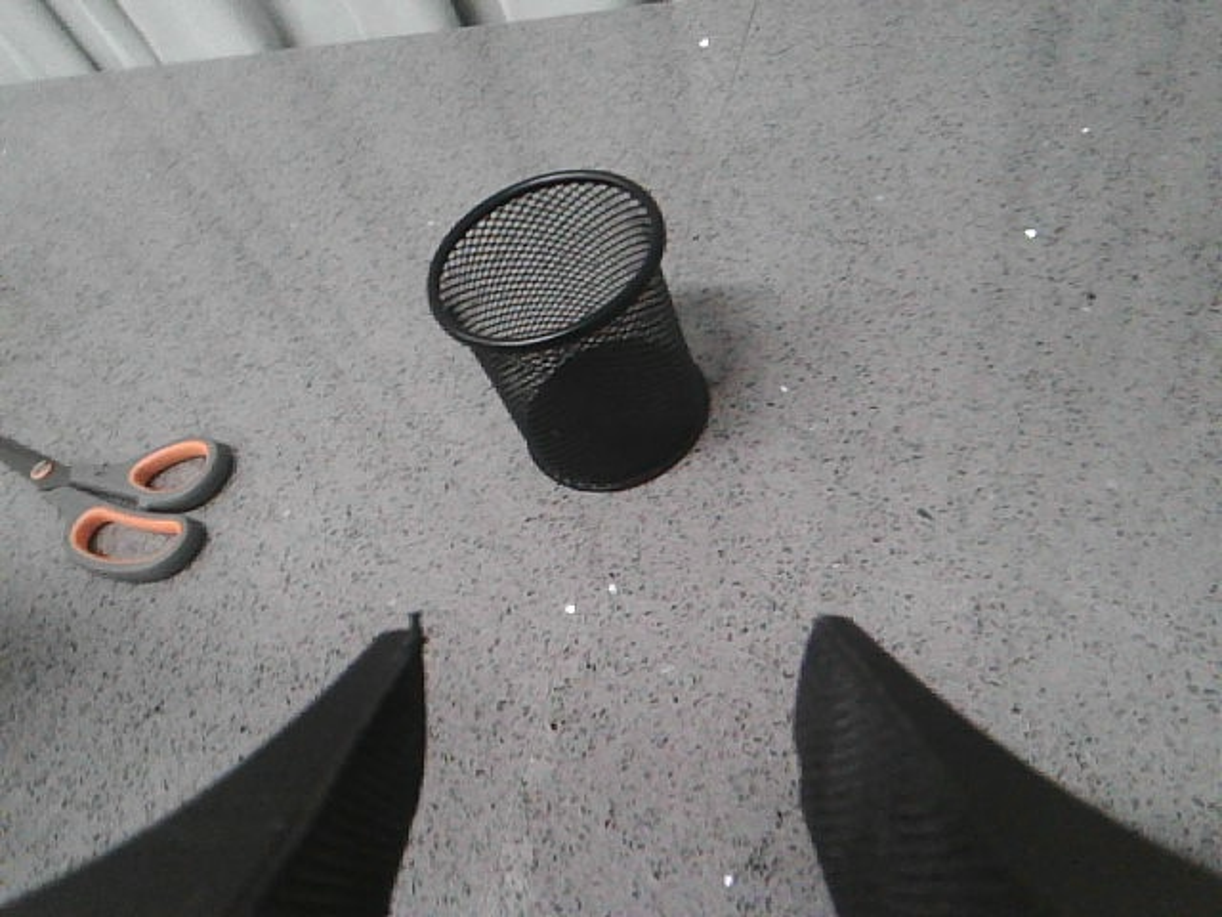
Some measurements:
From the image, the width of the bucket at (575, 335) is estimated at 3 inches.
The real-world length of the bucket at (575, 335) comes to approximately 5 inches.
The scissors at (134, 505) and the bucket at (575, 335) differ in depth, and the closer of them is the bucket.
